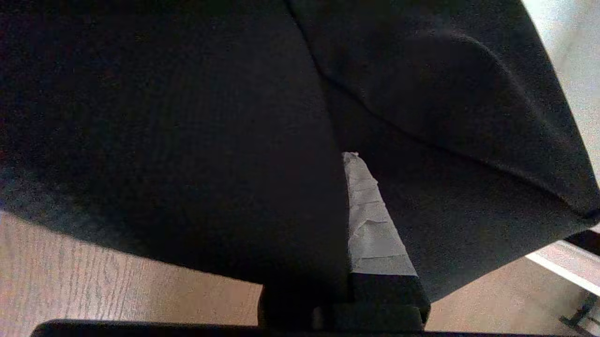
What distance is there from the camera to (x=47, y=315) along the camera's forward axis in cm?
30.7

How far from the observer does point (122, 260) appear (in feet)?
1.083
